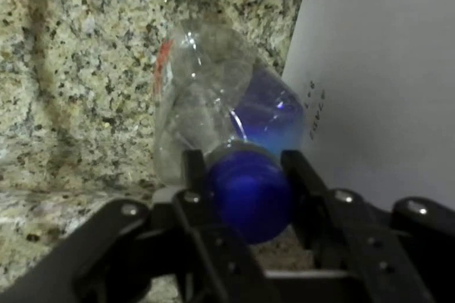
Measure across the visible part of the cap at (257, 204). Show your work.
True size ≈ 3.3 cm
Edges: (229, 152), (274, 236)
Size in the image = √((274 - 229)² + (236 - 152)²) = 95 px
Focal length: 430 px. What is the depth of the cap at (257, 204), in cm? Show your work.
Distance = focal length · true size / size in the image = 430 · 3.3 / 95 = 14.9 cm
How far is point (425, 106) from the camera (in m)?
0.18
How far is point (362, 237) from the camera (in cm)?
10.0
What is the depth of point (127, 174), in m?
0.31
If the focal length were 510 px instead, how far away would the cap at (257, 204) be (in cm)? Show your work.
Distance = focal length · true size / size in the image = 510 · 3.3 / 95 = 17.7 cm
